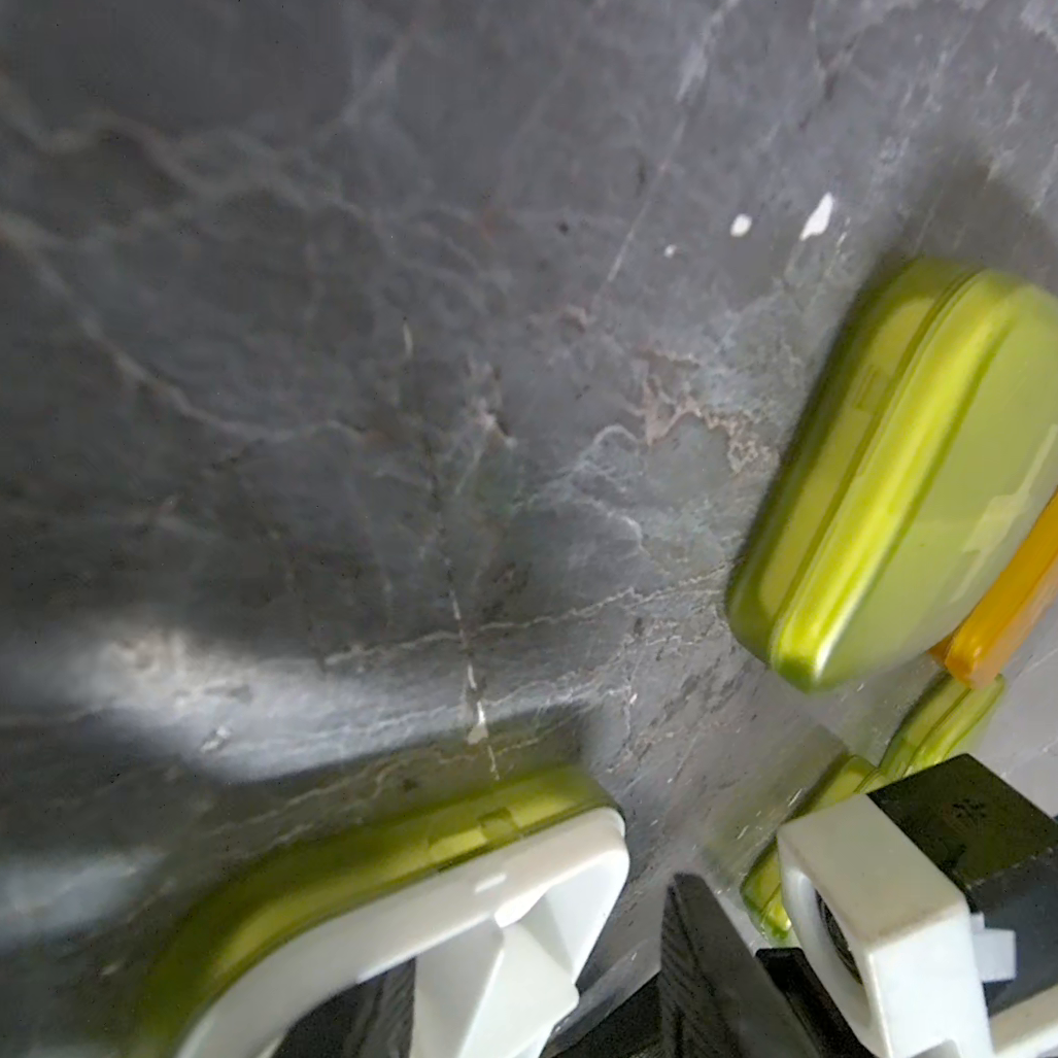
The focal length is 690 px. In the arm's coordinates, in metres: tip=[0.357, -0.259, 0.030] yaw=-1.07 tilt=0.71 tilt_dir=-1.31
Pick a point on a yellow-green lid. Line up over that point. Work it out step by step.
Yellow-green lid: at (967, 372)
Where the gripper would land: (529, 918)
Gap right in the picture ≈ 0.073 m
Gap up in the picture ≈ 0.058 m
Picture right, in the arm's axes = (cos(yaw), sin(yaw)) = (cos(-1.07), sin(-1.07)) = (0.480, -0.877)
Picture up, in the arm's axes = (-sin(yaw), cos(yaw)) = (0.877, 0.480)
Move = gap right × picture right + gap up × picture up = 0.073 × (0.480, -0.877) + 0.058 × (0.877, 0.480) = (0.086, -0.036) m
New position = tip + move = (0.357, -0.259) + (0.086, -0.036) = (0.443, -0.295) m
Length of the move = √(0.086² + (-0.036)²) = 0.093 m
Lined up before the move (within 0.02 m)? 0.093 ≥ 0.02, so no
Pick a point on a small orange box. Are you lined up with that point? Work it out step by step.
Small orange box: at (995, 629)
Where the gripper would land: (529, 918)
Gap right in the picture ≈ 0.192 m
Gap up in the picture ≈ -0.059 m (as if seen from straight overhead; perspective puts the point's pixel above the landing spot)
Picture right, in the arm's axes = (cos(yaw), sin(yaw)) = (cos(-1.07), sin(-1.07)) = (0.480, -0.877)
Picture up, in the arm's axes = (-sin(yaw), cos(yaw)) = (0.877, 0.480)
Move = gap right × picture right + gap up × picture up = 0.192 × (0.480, -0.877) + (-0.059) × (0.877, 0.480) = (0.040, -0.197) m
New position = tip + move = (0.357, -0.259) + (0.040, -0.197) = (0.397, -0.456) m
Length of the move = √(0.040² + (-0.197)²) = 0.201 m
Lined up (within 0.02 m)? 0.201 ≥ 0.02, so no
